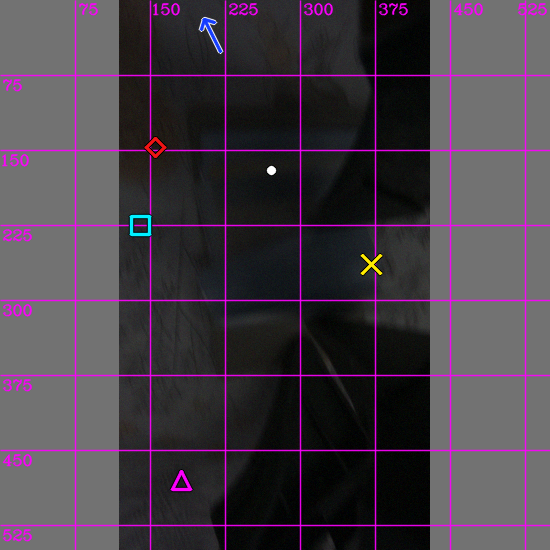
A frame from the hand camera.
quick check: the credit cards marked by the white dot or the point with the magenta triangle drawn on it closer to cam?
The credit cards marked by the white dot is closer.

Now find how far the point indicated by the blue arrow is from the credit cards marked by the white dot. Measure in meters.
About 0.067 m, straight-line.

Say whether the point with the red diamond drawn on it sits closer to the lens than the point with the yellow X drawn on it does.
yes

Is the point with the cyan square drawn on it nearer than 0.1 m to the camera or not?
no

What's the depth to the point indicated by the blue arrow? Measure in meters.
It's 0.119 m away.

